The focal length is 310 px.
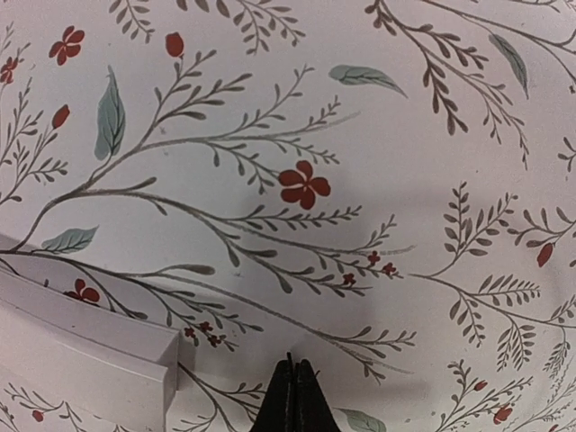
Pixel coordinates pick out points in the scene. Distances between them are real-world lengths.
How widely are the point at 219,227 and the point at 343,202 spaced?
1.48 inches

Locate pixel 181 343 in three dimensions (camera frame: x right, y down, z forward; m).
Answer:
(-0.037, 0.044, 0.093)

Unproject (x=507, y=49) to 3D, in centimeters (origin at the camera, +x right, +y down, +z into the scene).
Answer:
(8.4, -6.3, 8.6)

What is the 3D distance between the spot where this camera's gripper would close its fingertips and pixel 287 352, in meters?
0.007

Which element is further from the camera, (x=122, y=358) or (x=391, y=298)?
(x=391, y=298)

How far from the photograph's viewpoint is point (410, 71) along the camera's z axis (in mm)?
87

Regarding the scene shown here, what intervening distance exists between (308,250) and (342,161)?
0.093 feet

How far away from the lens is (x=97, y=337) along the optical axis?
0.07m

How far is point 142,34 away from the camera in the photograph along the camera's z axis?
3.31 inches

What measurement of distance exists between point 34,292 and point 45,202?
34 mm

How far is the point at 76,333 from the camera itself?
0.230 ft

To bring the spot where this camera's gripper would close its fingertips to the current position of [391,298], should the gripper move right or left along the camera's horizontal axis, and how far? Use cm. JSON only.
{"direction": "right", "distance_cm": 3.2}

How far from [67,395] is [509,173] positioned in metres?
0.17

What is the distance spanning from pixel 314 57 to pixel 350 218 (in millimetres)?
51

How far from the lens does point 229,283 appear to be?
92mm

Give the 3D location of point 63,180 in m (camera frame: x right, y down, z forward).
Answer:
(-0.080, -0.012, 0.088)

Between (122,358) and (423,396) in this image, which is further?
(423,396)

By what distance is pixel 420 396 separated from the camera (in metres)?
0.10

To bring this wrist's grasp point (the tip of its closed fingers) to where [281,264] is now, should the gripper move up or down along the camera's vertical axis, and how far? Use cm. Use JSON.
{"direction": "up", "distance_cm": 3.7}

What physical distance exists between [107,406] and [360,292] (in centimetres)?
8.6

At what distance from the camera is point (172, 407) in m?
0.10

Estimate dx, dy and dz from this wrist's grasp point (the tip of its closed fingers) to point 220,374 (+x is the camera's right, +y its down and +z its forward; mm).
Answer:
(-25, 3, 1)

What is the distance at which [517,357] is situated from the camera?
97 mm

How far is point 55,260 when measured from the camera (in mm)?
90

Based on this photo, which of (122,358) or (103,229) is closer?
(122,358)
